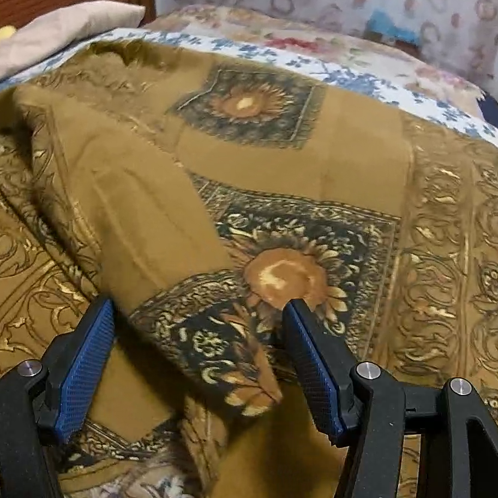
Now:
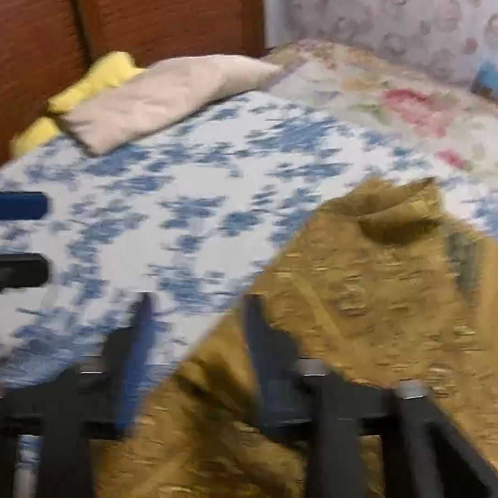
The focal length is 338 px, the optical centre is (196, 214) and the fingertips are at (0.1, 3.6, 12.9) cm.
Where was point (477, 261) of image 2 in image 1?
[316, 96]
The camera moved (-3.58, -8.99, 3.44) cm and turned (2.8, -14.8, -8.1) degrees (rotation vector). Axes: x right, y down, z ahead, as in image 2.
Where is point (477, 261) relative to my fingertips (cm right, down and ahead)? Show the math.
Match in image 1: (316, 96)
Lens distortion: too large to triangulate
Depth ≈ 17.1 cm
Right of the camera ≈ 19.4 cm
Down from the camera ≈ 3.2 cm
Offset = (right, down, depth) − fingertips = (19.4, 3.2, 17.1) − (0.1, 3.6, 12.9) = (19.3, -0.4, 4.2) cm
If I closed now, would that point be between the fingertips? no
